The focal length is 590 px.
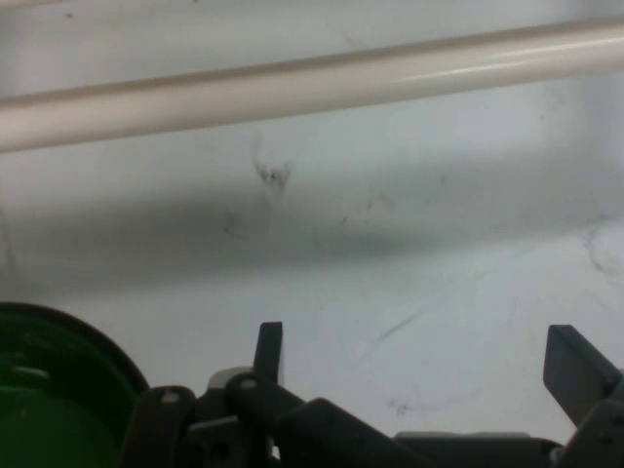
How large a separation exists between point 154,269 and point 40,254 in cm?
6.3

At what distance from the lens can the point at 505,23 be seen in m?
0.319

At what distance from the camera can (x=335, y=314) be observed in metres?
0.312

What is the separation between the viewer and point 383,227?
31.6 centimetres

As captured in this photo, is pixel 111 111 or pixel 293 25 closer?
pixel 111 111

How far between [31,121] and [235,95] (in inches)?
2.86

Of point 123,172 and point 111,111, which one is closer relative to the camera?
point 111,111

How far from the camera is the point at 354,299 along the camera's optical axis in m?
0.312

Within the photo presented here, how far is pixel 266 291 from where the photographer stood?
1.035 ft

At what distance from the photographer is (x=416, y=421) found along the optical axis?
30.6 centimetres

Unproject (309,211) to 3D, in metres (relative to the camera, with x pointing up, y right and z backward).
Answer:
(0.012, -0.002, -0.320)

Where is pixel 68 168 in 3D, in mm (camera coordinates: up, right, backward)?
(36, -134, -327)

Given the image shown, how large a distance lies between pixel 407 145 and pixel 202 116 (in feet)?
0.468

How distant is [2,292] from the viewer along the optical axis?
321mm

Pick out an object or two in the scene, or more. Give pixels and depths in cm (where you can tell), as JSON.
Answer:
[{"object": "dark green bowl", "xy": [53, 391]}, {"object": "cream oven-door handle", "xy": [292, 87], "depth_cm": 21.3}, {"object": "scuffed white table", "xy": [391, 263], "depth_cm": 31.1}]

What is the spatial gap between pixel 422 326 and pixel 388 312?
1.9cm

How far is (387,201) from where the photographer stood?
1.046 feet
